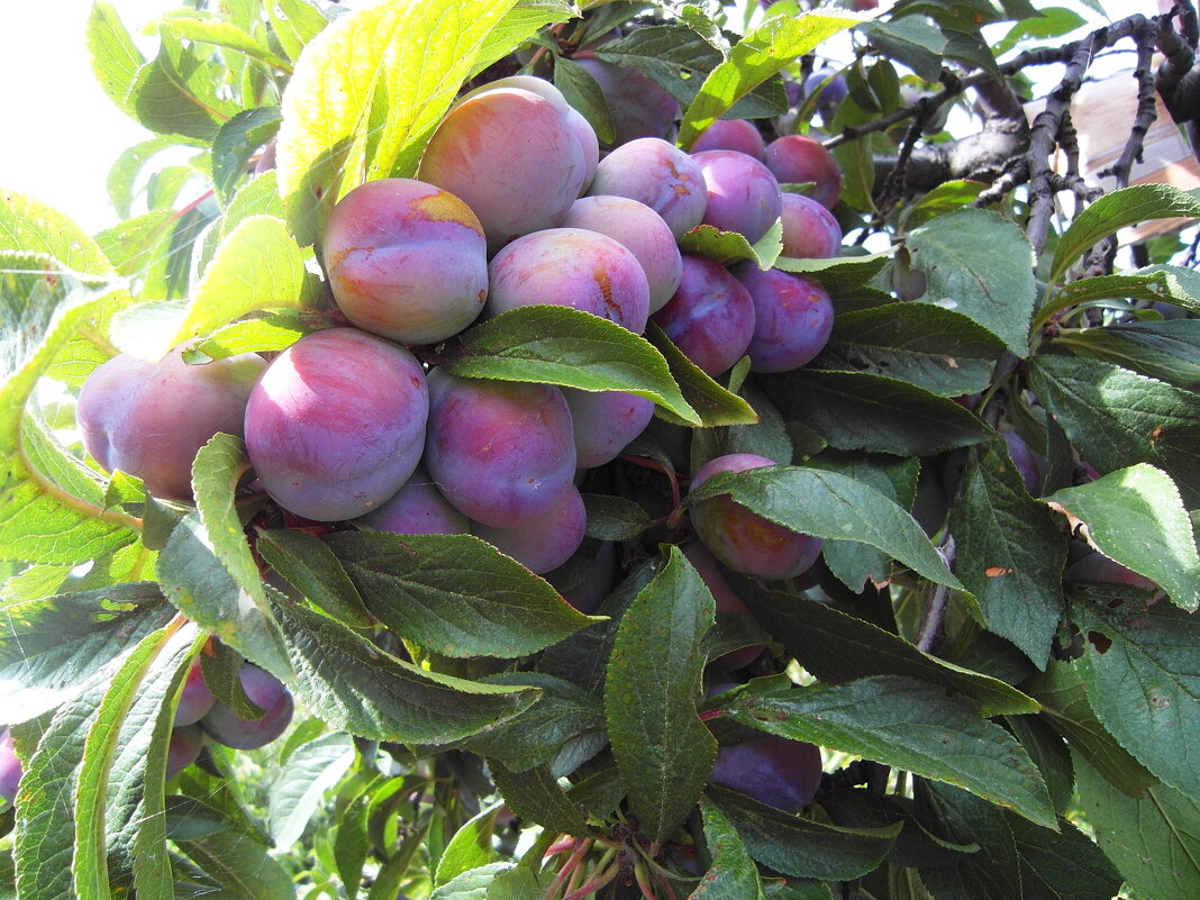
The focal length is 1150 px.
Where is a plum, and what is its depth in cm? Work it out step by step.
Location: (337, 424)
Edge pixels: (284, 508), (388, 342)
Span in the image = √((388 - 284)² + (508 - 342)²) = 196 px
Real span ≈ 4.4 cm
Distance from the camera = focal length × real span / span in the image = 1150 × 4.4 / 196 = 25.8 cm
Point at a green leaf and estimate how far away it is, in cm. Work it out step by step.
Location: (905, 736)
Edge pixels: (742, 692), (1044, 783)
Span in the image = √((1044 - 742)² + (783 - 692)²) = 315 px
Real span ≈ 8.4 cm
Distance from the camera = focal length × real span / span in the image = 1150 × 8.4 / 315 = 30.7 cm
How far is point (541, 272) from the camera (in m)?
0.287
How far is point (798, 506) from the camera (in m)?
0.308
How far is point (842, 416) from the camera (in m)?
0.385
